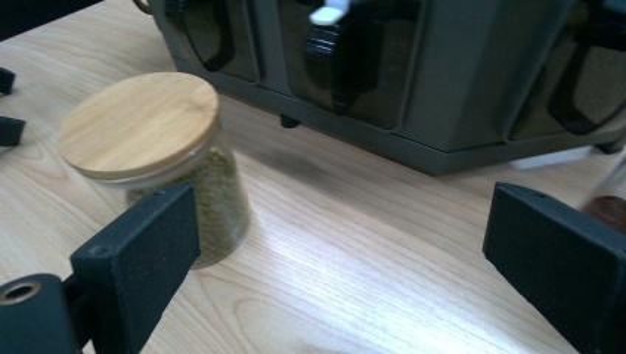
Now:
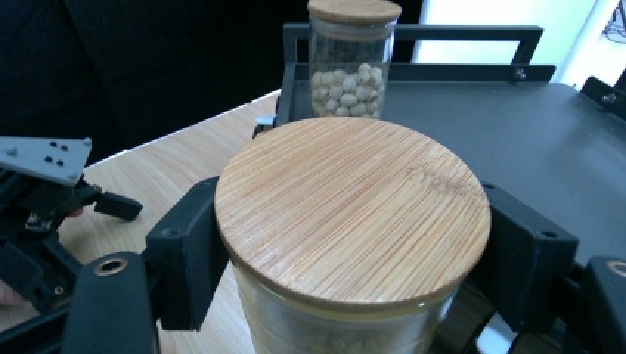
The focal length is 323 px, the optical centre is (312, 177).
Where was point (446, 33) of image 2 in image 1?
out of view
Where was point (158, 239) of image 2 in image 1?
on the gripper
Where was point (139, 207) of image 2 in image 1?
[9, 73]
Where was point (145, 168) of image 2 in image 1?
[20, 53]
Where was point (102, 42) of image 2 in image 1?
out of view
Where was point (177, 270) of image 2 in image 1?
on the gripper
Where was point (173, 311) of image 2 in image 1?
on the gripper
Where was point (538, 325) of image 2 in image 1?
on the gripper
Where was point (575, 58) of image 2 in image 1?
out of view
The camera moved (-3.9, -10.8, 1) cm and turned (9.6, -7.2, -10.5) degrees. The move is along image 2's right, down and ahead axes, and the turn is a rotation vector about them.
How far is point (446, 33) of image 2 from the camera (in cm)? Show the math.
In image 1: out of view, so can't triangulate
Depth ≈ 27.7 cm
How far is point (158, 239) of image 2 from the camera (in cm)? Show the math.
In image 1: it moves with the camera, so can't triangulate
Depth ≈ 6.4 cm
